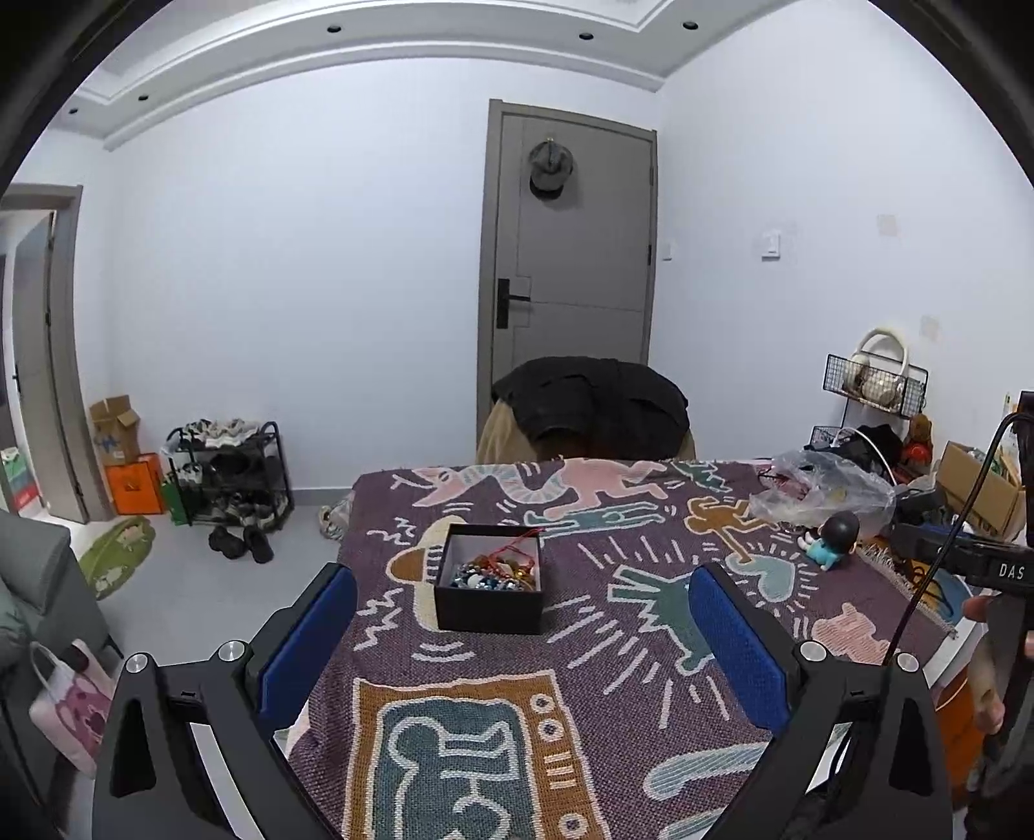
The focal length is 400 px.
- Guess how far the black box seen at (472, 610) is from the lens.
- Around 35.8 centimeters.
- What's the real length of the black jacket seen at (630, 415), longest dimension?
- Roughly 49.3 centimeters.
